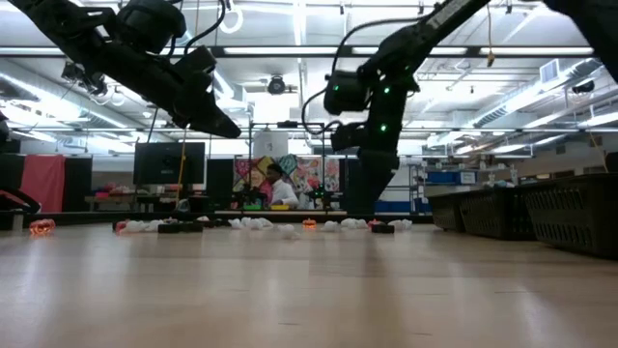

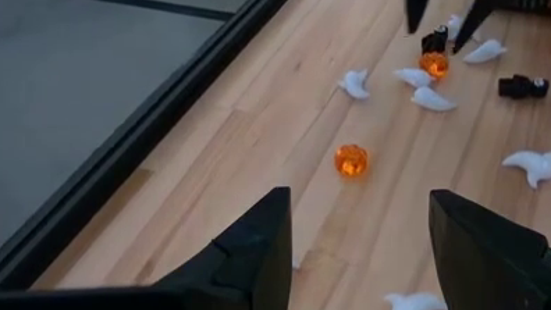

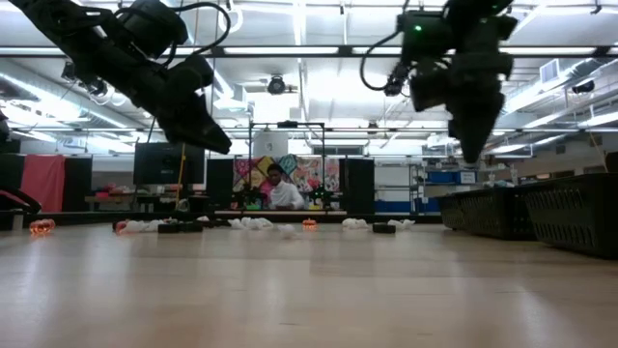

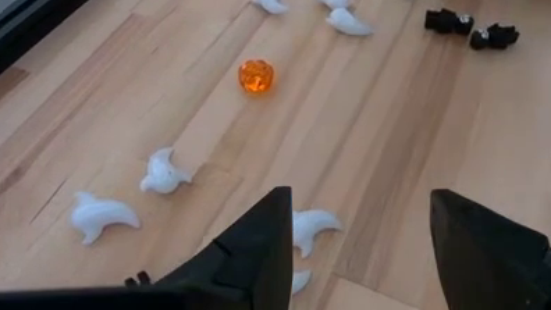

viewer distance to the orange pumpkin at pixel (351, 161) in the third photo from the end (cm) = 30.1
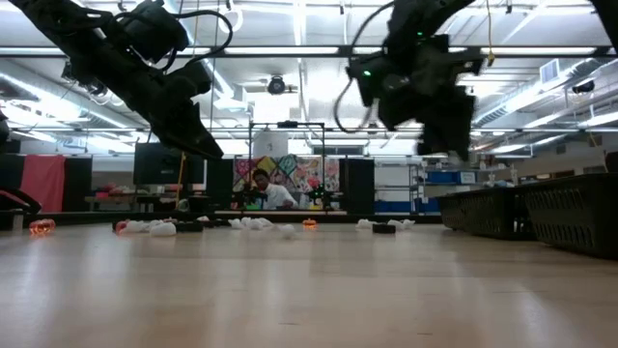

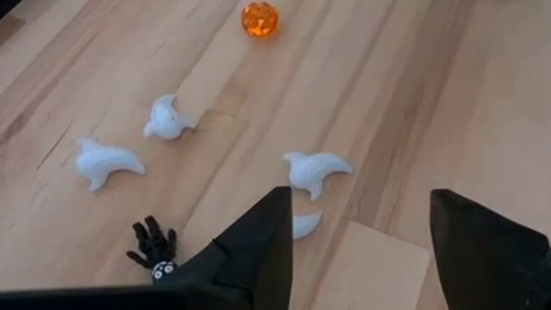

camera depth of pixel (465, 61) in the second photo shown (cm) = 34.8
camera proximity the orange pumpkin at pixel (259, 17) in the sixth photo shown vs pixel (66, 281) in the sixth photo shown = pixel (66, 281) in the sixth photo shown
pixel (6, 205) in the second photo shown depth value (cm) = 165.6
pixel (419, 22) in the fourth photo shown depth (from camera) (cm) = 32.1
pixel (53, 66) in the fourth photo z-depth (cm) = 31.7
